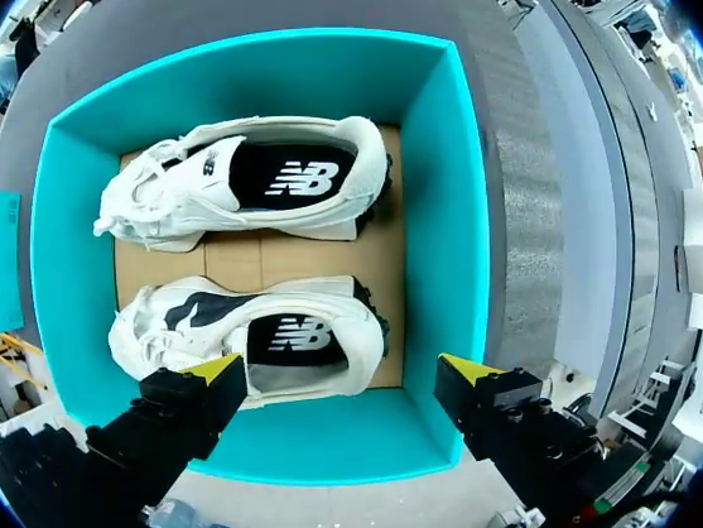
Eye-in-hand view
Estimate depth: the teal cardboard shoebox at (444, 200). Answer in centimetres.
17 cm
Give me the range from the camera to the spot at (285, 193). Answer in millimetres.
207 mm
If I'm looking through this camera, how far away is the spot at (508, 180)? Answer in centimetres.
28 cm
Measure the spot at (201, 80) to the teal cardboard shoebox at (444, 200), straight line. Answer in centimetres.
20 cm
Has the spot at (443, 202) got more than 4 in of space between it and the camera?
yes
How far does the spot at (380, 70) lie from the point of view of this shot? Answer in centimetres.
16 cm
